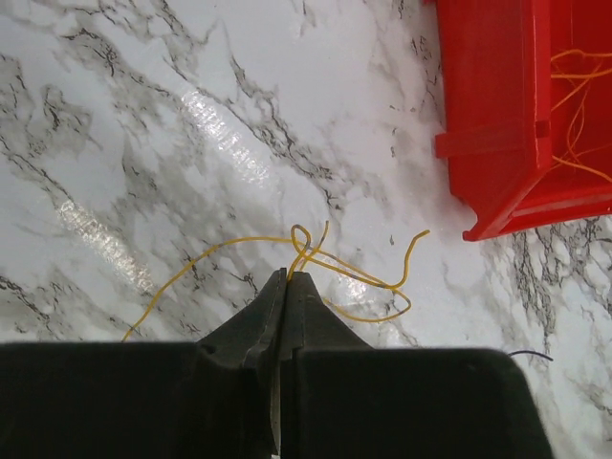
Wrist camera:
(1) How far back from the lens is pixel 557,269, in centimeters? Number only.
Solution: 26.8
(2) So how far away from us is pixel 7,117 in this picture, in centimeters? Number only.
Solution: 17.5
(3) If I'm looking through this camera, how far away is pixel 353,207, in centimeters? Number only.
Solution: 22.4
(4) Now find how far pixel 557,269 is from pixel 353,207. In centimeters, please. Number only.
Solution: 16.4
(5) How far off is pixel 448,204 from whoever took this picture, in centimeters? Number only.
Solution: 23.9
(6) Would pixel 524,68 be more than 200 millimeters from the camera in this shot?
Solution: No
